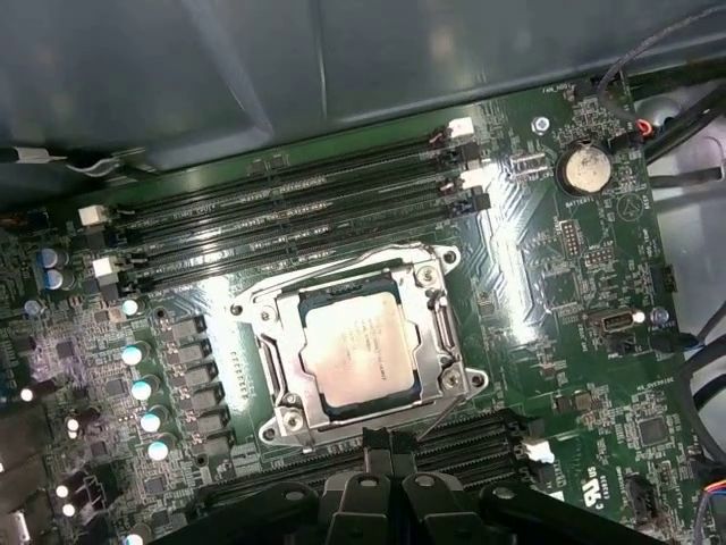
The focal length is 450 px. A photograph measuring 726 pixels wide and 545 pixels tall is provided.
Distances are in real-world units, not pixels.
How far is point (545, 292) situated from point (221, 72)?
0.515 feet

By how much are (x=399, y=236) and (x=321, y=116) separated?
2.33 inches

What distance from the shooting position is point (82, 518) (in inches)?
7.64

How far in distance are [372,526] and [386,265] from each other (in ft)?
0.392

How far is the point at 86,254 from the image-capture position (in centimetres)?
19.0

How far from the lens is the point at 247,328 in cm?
19.5

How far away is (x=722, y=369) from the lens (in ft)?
0.716

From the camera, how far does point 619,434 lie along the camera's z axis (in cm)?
20.6

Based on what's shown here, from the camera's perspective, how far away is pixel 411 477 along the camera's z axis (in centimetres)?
12.1

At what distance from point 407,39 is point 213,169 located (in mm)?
102

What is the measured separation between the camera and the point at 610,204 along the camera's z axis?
0.200 m

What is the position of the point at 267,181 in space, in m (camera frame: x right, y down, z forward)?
(-0.041, -0.041, 0.192)

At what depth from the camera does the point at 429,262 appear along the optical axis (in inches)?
7.59

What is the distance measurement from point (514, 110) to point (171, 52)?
0.472 ft

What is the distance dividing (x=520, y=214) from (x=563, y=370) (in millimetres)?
74

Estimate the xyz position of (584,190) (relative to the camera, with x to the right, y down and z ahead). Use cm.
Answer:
(9.6, -3.8, 19.3)

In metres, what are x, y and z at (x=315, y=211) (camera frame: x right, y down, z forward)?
(-0.020, -0.028, 0.193)

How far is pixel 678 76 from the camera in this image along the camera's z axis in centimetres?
21.4
